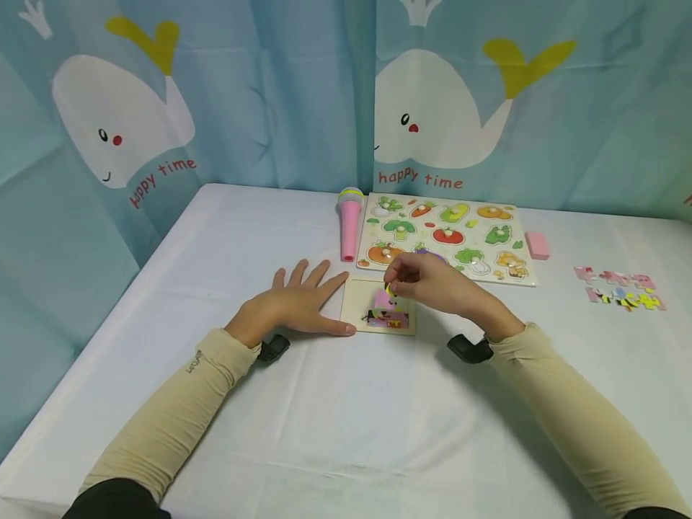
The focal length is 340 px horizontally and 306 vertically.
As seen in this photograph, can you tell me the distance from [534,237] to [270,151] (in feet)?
1.738

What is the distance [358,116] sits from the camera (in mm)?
584

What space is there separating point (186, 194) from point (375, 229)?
431 millimetres

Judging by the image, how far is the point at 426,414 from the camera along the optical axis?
1.369 ft

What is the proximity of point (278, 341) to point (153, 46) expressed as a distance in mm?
521

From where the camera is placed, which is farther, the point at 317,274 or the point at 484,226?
the point at 484,226

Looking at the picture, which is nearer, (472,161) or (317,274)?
(317,274)

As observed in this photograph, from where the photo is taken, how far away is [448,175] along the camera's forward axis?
657 millimetres

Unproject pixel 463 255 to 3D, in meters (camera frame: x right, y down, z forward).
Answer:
(0.205, -0.008, 0.593)

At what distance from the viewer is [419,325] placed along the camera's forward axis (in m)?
0.500

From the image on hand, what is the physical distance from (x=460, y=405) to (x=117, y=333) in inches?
18.51

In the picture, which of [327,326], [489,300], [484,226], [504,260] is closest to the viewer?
[489,300]

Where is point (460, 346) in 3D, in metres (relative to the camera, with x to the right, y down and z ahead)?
(0.142, 0.120, 0.424)

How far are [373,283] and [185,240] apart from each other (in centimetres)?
34.8

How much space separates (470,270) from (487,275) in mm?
28

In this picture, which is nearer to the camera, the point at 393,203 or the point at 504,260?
the point at 504,260

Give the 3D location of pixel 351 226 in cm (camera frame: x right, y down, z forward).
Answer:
(1.1, -6.7, 62.5)

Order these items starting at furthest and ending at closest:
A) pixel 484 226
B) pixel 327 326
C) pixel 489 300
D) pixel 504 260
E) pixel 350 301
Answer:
1. pixel 484 226
2. pixel 504 260
3. pixel 350 301
4. pixel 327 326
5. pixel 489 300

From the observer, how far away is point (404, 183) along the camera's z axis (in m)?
0.705

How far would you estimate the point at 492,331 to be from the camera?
0.375 meters

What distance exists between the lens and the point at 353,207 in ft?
2.110

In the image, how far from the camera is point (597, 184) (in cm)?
65.4

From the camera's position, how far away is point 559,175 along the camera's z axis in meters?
0.644
